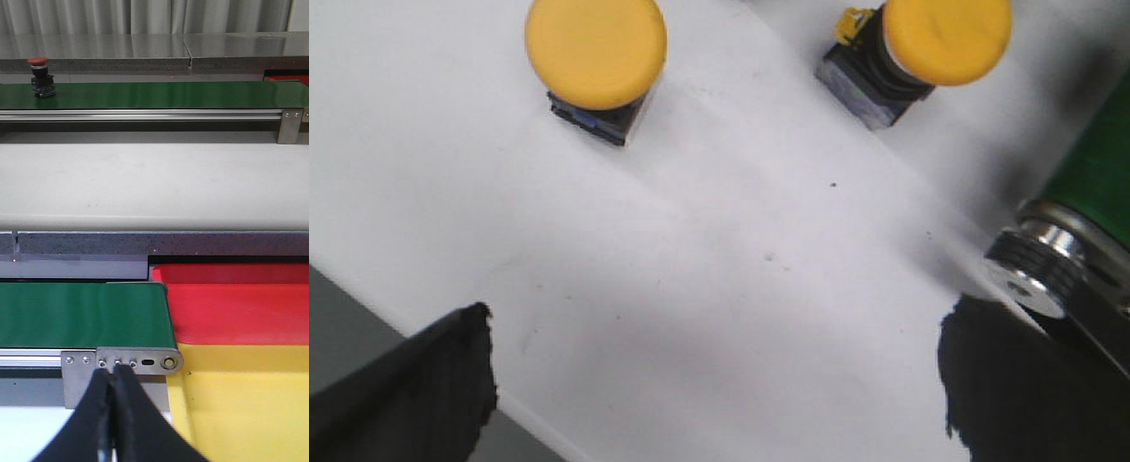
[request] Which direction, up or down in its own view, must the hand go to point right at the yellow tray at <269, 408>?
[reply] down
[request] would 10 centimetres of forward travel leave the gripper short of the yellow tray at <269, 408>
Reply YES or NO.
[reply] YES
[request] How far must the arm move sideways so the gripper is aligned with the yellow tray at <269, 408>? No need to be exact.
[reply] right 15 centimetres
